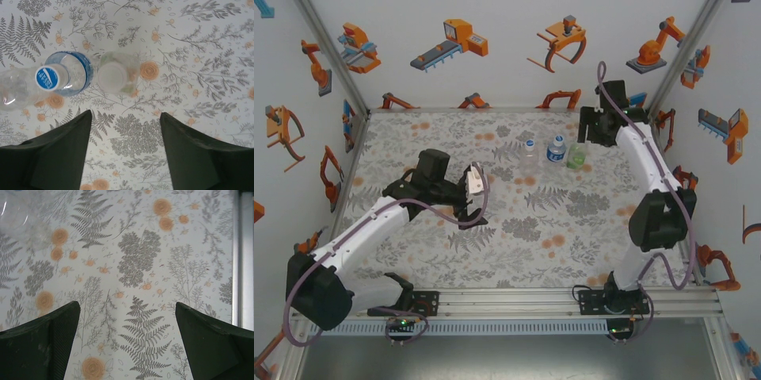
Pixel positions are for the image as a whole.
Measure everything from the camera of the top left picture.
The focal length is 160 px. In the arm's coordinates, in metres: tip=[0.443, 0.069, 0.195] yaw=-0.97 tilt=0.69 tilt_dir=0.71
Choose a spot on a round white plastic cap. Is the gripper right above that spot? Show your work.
Round white plastic cap: pixel (112, 77)
Going straight down, the gripper lands at: (134, 87)
Gap right in the picture: about -0.018 m
Gap up in the picture: about 0.033 m
Picture right, in the arm's axes = (cos(yaw), sin(yaw)) = (cos(-0.97), sin(-0.97)) = (0.565, -0.825)
Picture up, in the arm's axes = (-sin(yaw), cos(yaw)) = (0.825, 0.565)
Move = gap right * picture right + gap up * picture up = -0.018 * (0.565, -0.825) + 0.033 * (0.825, 0.565) = (0.017, 0.033) m
New position = tip + move = (0.443, 0.069) + (0.017, 0.033) = (0.460, 0.102) m
Distance to move = sqrt(0.017^2 + 0.033^2) = 0.037 m
Lined up (within 0.02 m)? 0.037 >= 0.02, so no
